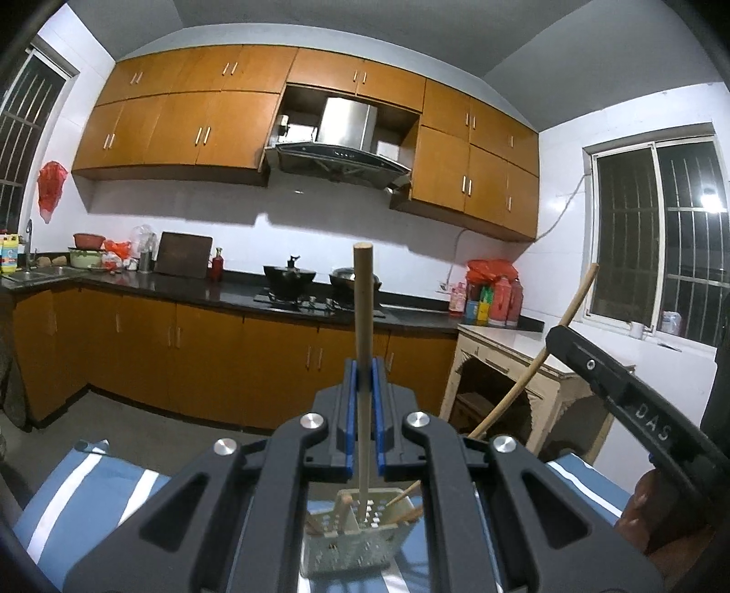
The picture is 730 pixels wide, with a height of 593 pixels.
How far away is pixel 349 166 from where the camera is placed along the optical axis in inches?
59.79

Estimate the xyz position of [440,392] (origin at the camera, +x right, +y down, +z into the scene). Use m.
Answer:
(0.459, 0.571, 1.566)

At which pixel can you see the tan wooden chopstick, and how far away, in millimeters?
(363, 319), 102 millimeters

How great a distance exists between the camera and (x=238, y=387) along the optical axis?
4.304 ft

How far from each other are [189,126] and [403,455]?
1.894 meters

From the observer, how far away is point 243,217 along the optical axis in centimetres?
171.3

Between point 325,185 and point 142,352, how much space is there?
1.572 metres

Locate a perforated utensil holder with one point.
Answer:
(356, 543)

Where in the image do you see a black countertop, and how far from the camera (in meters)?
(182, 292), 1.245 meters

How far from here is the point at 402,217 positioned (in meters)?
1.963

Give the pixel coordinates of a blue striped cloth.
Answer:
(91, 492)

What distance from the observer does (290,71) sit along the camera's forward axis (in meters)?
1.288

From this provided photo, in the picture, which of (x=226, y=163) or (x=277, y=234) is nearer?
(x=226, y=163)

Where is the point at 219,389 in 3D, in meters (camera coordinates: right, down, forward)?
(-0.766, 0.486, 1.289)

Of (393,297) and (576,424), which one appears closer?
(576,424)

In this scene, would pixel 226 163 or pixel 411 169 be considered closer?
pixel 226 163

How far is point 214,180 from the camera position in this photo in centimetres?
158.5

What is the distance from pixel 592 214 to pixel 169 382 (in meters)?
2.849

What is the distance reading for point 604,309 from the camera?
1.321 metres

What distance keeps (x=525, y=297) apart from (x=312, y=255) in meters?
1.635

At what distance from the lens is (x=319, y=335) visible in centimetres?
136.6
